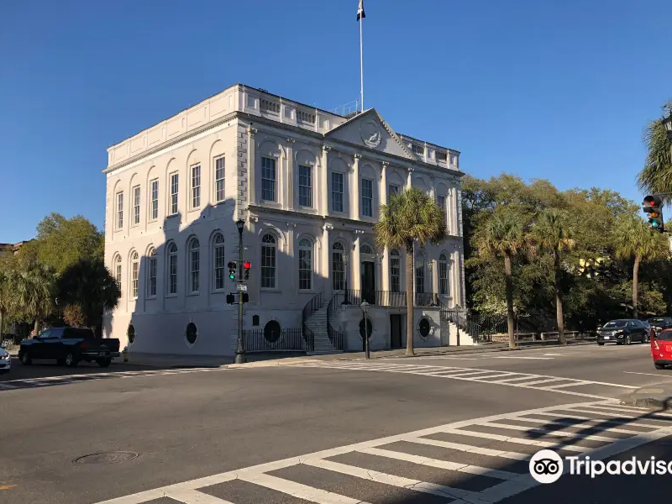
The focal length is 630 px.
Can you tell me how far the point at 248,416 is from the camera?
38.5ft

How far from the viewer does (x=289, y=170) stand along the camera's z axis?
38.3 m

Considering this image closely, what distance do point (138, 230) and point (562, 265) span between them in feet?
119

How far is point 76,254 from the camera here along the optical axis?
190ft

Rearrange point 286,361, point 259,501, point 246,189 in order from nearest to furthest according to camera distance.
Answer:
point 259,501 < point 286,361 < point 246,189

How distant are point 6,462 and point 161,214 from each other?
112ft

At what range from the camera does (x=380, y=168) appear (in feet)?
146

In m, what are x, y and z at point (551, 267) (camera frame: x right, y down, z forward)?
(17.15, 1.23, 49.73)

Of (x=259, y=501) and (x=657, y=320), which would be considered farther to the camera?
(x=657, y=320)

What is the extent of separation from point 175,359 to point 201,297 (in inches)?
217

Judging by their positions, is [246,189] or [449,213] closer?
[246,189]

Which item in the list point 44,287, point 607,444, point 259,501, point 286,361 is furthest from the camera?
point 44,287

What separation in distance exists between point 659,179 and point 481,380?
9190 mm

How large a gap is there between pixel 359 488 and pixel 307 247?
32.8m

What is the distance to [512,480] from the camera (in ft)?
22.3

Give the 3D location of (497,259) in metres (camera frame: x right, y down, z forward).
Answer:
(12.97, 0.64, 50.16)

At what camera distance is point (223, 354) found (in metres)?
34.9

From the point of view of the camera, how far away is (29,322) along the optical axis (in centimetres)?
5308

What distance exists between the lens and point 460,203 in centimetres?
5165

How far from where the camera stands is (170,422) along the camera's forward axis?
36.3ft

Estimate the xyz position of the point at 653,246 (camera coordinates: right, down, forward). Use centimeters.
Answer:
(2644, -46, 5204)

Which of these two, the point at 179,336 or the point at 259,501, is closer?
the point at 259,501

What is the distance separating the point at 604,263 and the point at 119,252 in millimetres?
42466
